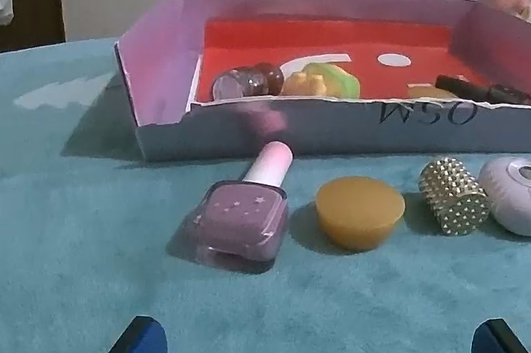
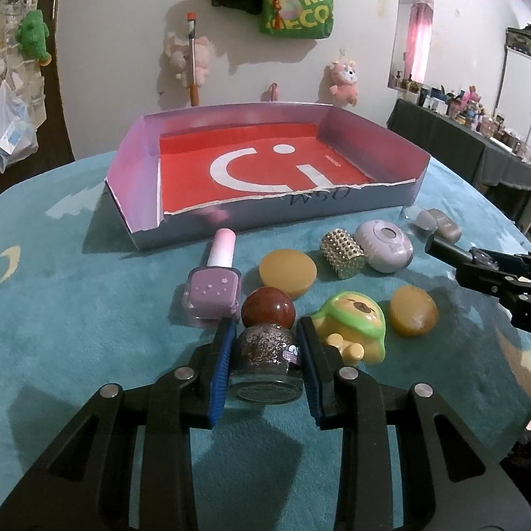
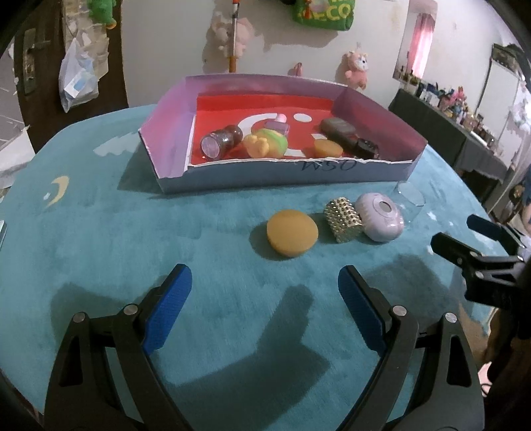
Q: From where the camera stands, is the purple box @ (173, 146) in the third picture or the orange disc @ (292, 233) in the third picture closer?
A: orange disc
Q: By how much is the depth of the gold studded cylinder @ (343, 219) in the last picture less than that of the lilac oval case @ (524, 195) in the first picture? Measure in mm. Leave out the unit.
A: 31
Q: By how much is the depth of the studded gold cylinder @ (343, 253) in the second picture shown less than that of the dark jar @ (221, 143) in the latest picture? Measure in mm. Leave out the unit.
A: 30
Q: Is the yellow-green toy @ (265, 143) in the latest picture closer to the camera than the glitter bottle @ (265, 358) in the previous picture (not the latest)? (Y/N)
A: N
